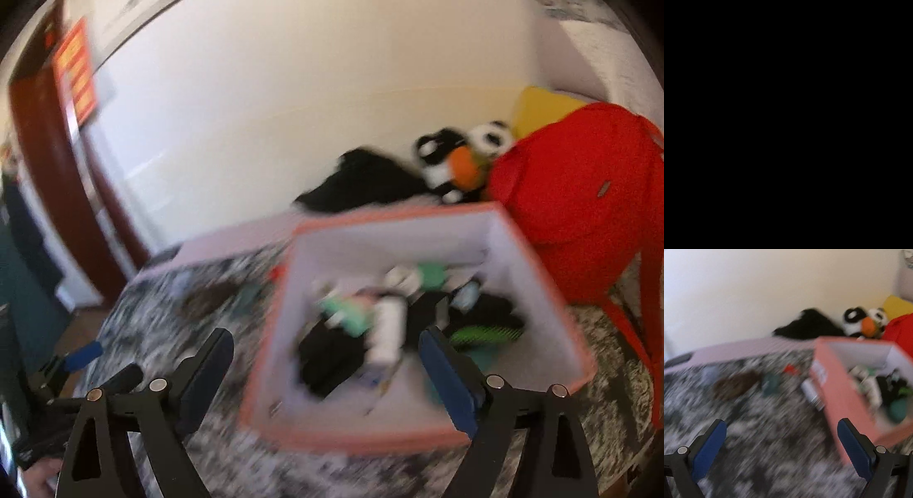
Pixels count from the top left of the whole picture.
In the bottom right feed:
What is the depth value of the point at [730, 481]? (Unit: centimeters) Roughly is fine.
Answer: Around 18 cm.
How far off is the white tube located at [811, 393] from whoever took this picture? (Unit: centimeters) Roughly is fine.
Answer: The depth is 33 cm.
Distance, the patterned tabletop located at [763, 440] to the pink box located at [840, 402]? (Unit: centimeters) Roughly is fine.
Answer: It comes to 18 cm.
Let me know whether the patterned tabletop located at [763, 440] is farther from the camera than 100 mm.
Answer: yep
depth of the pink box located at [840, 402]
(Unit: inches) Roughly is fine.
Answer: Roughly 10 in.
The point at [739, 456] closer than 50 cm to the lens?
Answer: yep
